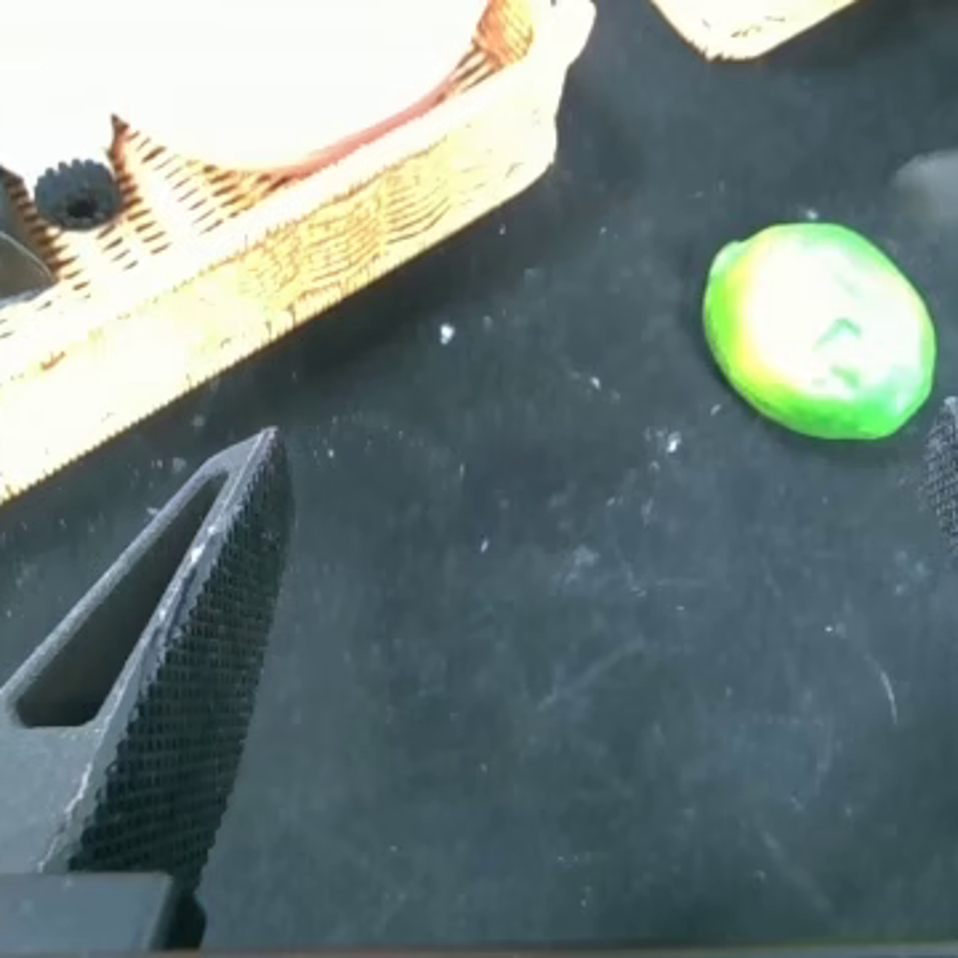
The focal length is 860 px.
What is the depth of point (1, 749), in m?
0.072
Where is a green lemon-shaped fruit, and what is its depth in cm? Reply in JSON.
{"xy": [818, 331], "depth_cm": 27.3}
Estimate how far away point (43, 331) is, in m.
0.224
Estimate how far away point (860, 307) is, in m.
0.274
